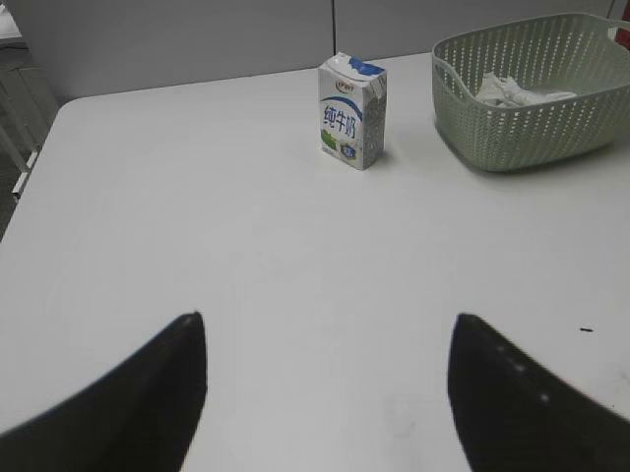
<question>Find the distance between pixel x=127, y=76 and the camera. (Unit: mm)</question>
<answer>678 millimetres</answer>
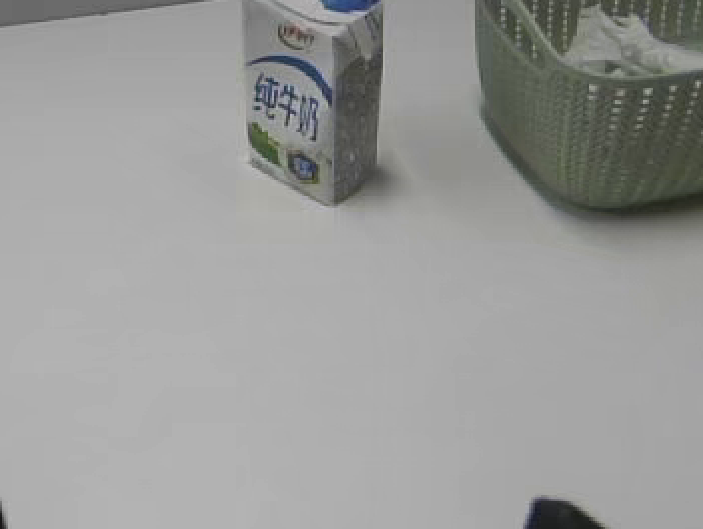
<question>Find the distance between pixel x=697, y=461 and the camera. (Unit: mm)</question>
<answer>424 millimetres</answer>
